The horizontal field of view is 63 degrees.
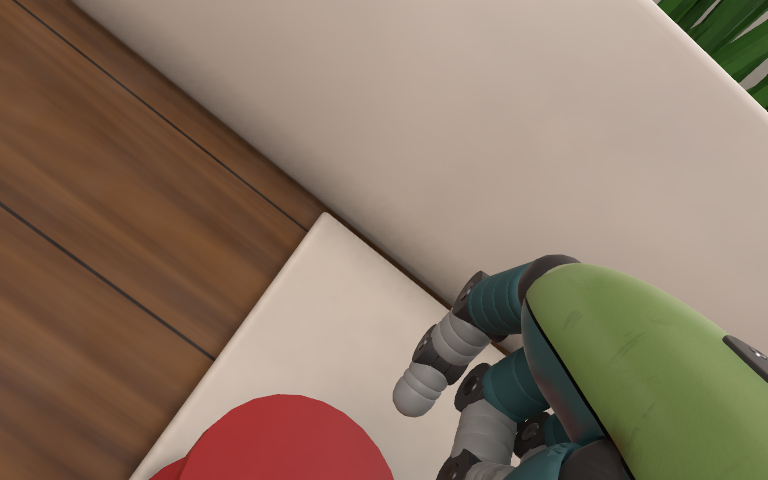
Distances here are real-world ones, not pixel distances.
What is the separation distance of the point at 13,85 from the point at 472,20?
0.939 feet

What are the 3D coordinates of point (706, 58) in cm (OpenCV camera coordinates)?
(17.2, -9.7, 33.7)

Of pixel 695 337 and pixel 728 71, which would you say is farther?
pixel 728 71

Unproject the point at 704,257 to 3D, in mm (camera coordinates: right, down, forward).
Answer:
(206, 11, 406)

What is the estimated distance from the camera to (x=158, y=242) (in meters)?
0.40

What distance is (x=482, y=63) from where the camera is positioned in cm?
37.7

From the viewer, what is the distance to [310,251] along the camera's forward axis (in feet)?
1.48

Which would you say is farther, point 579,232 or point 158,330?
point 579,232

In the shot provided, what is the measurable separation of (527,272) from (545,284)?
16 millimetres

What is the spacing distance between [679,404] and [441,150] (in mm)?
346

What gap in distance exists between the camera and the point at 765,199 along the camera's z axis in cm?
36.9

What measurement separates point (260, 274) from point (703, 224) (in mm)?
285

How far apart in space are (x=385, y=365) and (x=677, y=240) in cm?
20.8

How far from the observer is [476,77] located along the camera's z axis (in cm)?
38.4

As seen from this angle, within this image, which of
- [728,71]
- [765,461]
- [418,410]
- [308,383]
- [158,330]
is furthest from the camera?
[728,71]

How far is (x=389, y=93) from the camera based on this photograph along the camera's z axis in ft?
1.35

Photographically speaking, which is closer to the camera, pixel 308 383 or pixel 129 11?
pixel 308 383

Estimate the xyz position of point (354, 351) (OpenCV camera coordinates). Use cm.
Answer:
(-2.0, 7.5, 42.6)

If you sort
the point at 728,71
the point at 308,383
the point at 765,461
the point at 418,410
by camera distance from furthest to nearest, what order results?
the point at 728,71 → the point at 308,383 → the point at 418,410 → the point at 765,461

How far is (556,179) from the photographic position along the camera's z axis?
408 millimetres

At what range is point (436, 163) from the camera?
1.414 ft

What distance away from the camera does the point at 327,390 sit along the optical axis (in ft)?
1.30

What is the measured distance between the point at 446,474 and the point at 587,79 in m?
0.27
